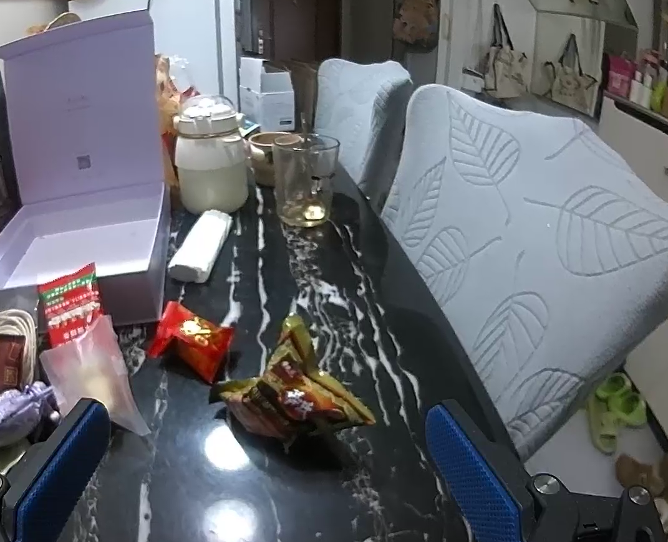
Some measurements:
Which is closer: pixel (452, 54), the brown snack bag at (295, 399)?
The brown snack bag at (295, 399)
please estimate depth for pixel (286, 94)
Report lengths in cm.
87.2 centimetres
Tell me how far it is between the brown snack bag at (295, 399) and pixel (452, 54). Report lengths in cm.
202.7 centimetres
